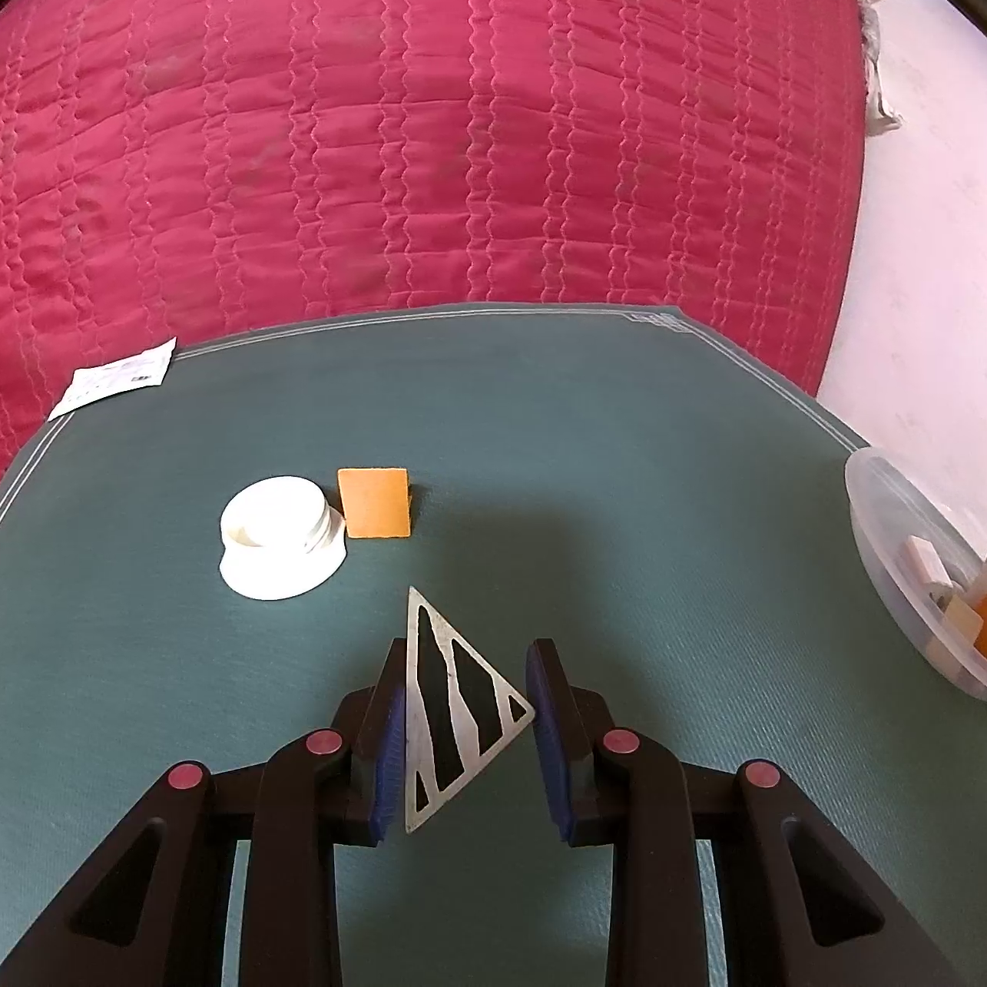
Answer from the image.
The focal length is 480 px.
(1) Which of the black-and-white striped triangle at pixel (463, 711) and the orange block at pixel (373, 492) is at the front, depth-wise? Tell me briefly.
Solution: The black-and-white striped triangle, it seems.
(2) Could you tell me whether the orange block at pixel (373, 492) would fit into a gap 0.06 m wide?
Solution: yes
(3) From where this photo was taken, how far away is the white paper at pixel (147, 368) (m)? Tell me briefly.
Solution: Its depth is about 0.382 m.
